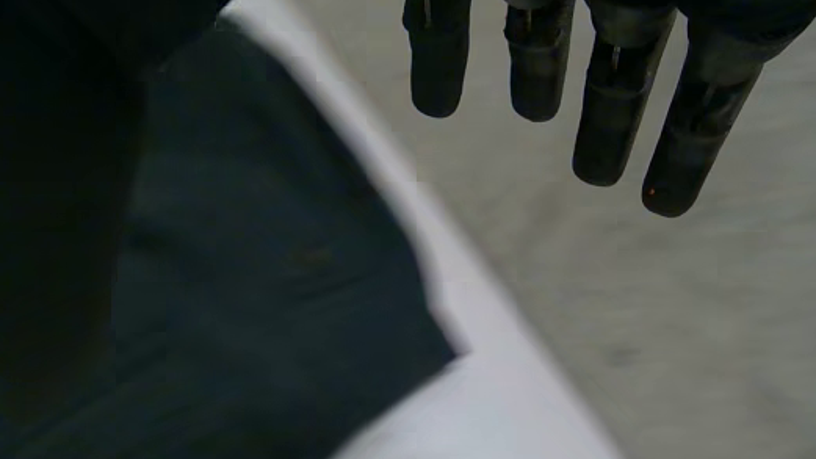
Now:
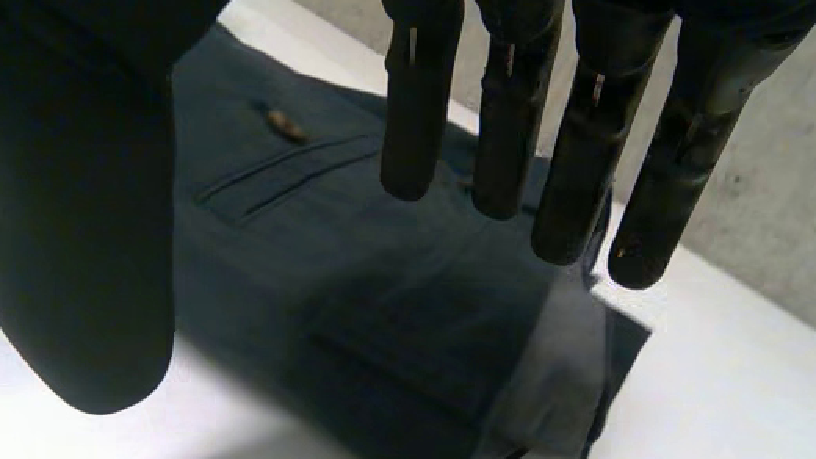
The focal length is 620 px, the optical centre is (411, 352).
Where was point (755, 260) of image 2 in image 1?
[620, 425]
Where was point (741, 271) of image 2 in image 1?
[607, 429]
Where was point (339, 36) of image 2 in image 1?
[343, 93]
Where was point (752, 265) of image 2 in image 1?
[616, 428]
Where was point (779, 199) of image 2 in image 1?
[652, 382]
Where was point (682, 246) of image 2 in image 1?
[567, 390]
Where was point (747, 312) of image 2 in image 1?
out of view
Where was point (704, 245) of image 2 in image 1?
[584, 396]
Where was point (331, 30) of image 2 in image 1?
[338, 84]
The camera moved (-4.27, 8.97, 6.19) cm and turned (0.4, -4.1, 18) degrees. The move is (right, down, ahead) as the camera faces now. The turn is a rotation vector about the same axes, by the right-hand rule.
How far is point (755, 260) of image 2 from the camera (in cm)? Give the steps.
Same point in image 1: (620, 425)
Lens distortion: small
Corrected for the turn = (620, 425) rotated by (-0.4, 4.1, -18) degrees = (684, 354)
Shift in y = 354 - 260 = 94 px
Pixels from centre = 354 - 352 = 2 px
Depth = (focal length * move down - pixels from centre * move ahead) / shift = (620 * 8.97 - 2 * 6.19) / 94 = (5561.4 - 12.38) / 94 = 5549.02 / 94 = 59.0 cm
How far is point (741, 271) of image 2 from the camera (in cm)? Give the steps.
Same point in image 1: (607, 429)
Lens distortion: small
Corrected for the turn = (607, 429) rotated by (-0.4, 4.1, -18) degrees = (672, 362)
Shift in y = 362 - 271 = 91 px
Pixels from centre = 362 - 352 = 10 px
Depth = (focal length * move down - pixels from centre * move ahead) / shift = (620 * 8.97 - 10 * 6.19) / 91 = (5561.4 - 61.9) / 91 = 5499.5 / 91 = 60.4 cm
